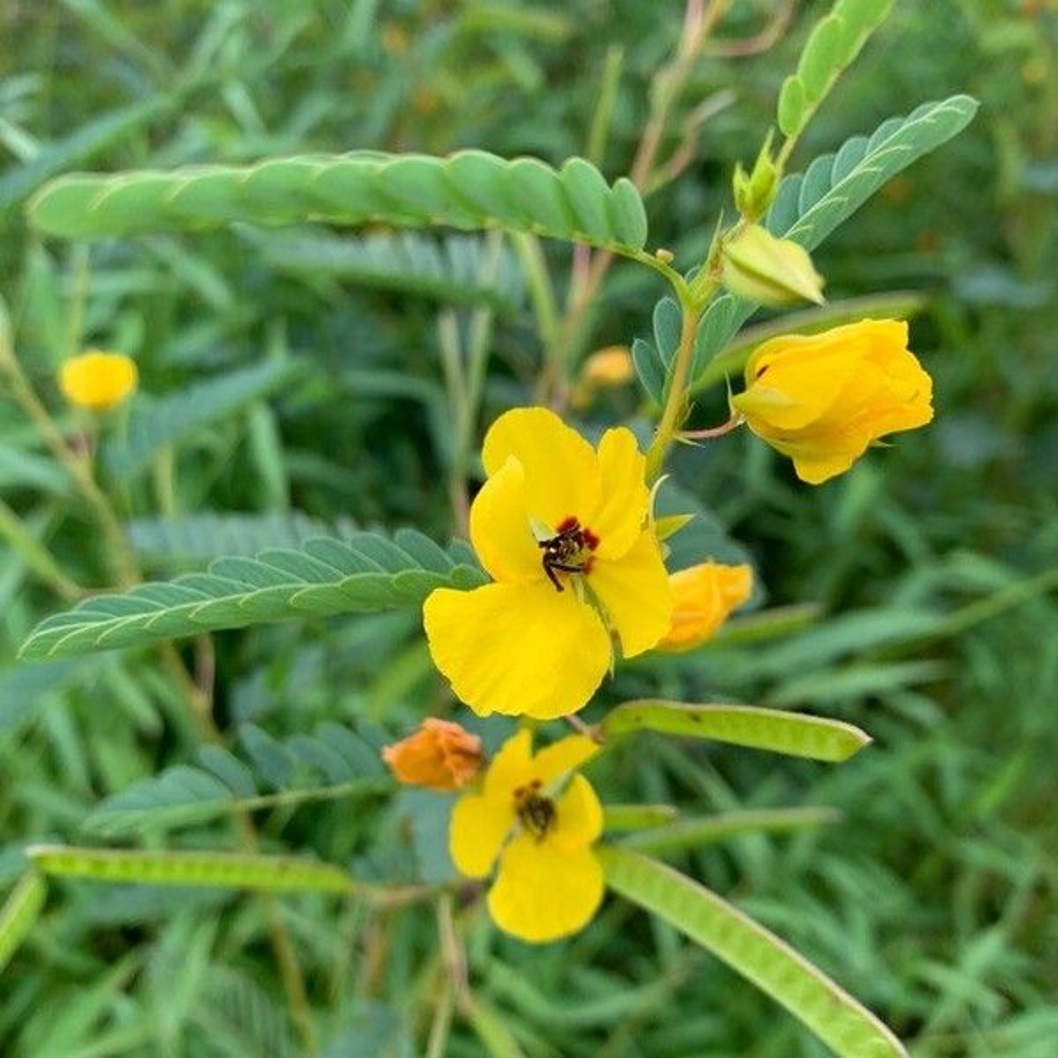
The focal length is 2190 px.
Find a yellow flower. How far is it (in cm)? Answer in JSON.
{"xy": [551, 570], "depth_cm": 24.6}
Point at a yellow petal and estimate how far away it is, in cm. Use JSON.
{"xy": [517, 648], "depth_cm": 24.2}
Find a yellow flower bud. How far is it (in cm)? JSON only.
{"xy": [834, 394], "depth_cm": 23.5}
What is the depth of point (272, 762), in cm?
30.0
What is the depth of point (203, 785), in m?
0.297
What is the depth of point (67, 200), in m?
0.251
